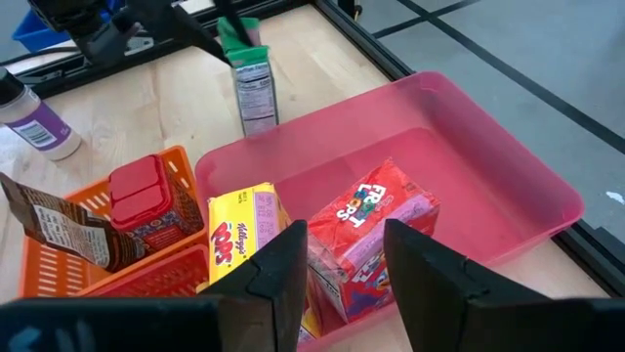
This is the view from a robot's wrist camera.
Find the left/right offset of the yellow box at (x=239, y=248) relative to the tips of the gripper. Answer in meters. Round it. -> I need to move sideways to line up with the yellow box at (x=239, y=248), and the move is 0.05 meters to the left.
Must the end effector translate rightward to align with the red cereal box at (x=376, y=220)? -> Yes
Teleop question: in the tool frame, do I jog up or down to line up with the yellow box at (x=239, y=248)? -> For pointing at the yellow box at (x=239, y=248), the required vertical shift in the end effector's frame is down.
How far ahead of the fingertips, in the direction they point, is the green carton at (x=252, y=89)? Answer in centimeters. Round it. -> Measured along the approach axis, the fingertips are short of the green carton at (x=252, y=89) by 23 centimeters.
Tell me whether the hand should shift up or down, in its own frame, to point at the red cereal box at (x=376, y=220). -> For pointing at the red cereal box at (x=376, y=220), the required vertical shift in the gripper frame is down.
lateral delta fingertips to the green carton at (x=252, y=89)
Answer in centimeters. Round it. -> To be in line with the green carton at (x=252, y=89), the fingertips should slide 7 centimeters to the left.
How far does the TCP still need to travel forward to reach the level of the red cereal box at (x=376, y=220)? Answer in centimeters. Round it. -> The approach depth from the fingertips to the red cereal box at (x=376, y=220) is about 5 centimeters.
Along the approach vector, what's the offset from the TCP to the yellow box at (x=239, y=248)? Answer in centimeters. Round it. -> For the fingertips to be even with the yellow box at (x=239, y=248), the arm must advance 4 centimeters.
